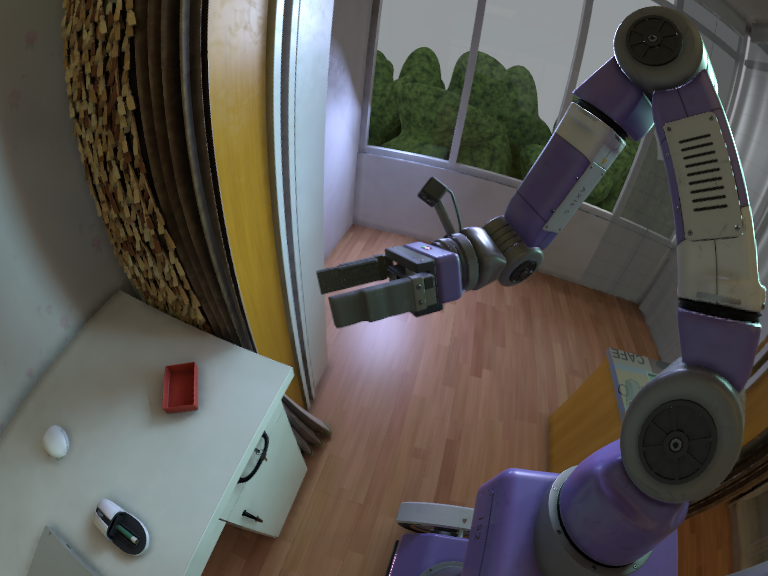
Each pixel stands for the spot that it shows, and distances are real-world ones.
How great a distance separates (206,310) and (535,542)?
0.669 meters

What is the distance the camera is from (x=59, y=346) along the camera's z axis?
47.0cm

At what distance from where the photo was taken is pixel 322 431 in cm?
116.9

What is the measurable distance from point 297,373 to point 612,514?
105.2 centimetres

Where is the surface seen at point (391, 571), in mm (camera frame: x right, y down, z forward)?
(23, 852, 663)

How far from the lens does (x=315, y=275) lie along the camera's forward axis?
3.363 feet

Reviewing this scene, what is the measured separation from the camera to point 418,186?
2.132 metres

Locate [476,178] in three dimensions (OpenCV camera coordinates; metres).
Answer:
(0.630, -0.746, 1.973)

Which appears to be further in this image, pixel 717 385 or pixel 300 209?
pixel 300 209

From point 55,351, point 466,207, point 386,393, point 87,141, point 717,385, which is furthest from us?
point 466,207

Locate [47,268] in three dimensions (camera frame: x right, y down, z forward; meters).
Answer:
(-0.778, -0.045, 0.415)

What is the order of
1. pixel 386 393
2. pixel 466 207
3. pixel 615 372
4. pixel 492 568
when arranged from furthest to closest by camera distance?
pixel 466 207
pixel 386 393
pixel 615 372
pixel 492 568

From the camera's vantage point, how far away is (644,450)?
15.6cm

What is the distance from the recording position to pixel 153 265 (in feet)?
1.590

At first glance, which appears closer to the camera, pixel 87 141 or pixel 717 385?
pixel 717 385

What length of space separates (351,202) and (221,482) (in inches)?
84.30

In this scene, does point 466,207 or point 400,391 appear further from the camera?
point 466,207

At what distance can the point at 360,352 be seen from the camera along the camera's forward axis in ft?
5.055

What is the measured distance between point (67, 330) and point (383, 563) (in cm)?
123.0

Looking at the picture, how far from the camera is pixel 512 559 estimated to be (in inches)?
8.00

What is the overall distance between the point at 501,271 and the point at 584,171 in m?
0.149

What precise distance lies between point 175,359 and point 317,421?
676mm

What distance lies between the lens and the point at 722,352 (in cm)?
11.9
